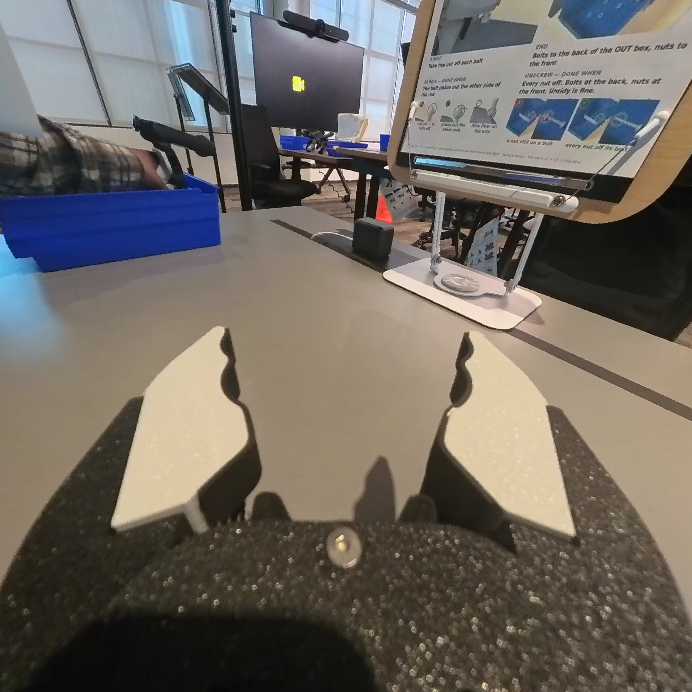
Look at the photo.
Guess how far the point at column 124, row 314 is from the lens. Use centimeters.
The camera is 35.8 cm from the point at column 124, row 314.
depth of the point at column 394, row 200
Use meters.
Depth: 2.797 m.
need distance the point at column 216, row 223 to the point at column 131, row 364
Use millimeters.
Looks like 356 mm.
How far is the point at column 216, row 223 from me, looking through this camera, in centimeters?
54.4 cm or so.
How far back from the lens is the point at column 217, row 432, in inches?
Maybe 2.9 in.
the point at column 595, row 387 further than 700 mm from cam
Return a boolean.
False
